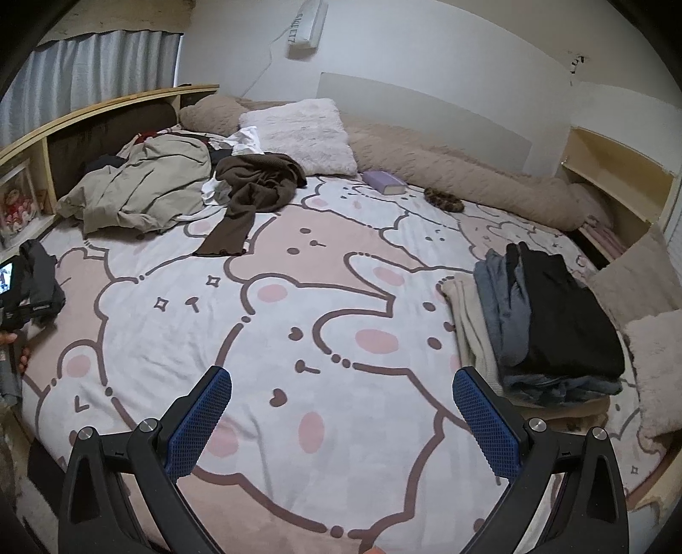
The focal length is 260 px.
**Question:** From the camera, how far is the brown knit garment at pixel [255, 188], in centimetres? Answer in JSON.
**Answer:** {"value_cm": 57.0}

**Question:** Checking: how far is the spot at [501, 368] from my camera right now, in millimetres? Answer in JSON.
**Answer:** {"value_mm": 267}

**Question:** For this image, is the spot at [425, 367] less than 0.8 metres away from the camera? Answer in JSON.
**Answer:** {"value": true}

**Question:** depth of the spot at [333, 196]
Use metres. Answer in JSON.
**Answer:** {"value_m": 0.714}

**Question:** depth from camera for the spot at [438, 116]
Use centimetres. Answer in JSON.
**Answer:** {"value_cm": 100.6}

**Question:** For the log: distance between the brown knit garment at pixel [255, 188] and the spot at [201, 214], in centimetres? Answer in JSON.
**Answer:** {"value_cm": 14.7}

